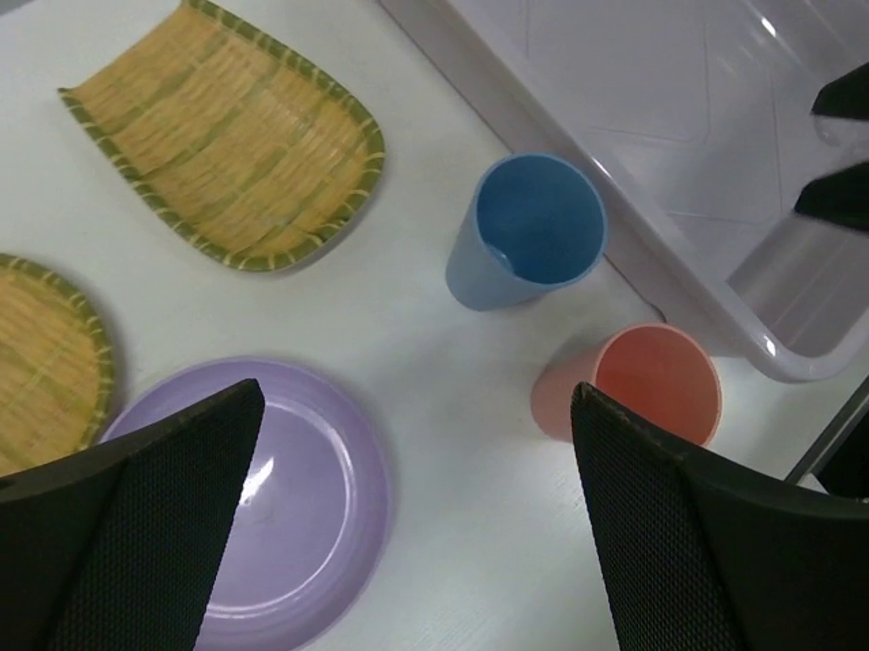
Suppose you drive the end effector forward by 21 centimeters. Would you still come up short of the round woven plate at (56, 349)? Reply YES or NO.

NO.

Distance from the end of the fingers to the squarish woven plate at (251, 152), please.

33.5 centimeters.

Please find the distance between the lavender plate at (308, 535) and the gripper's fingertips.

roughly 27.2 centimeters

Guess how far the blue cup is from the lens.

The blue cup sits about 40.3 centimeters away.

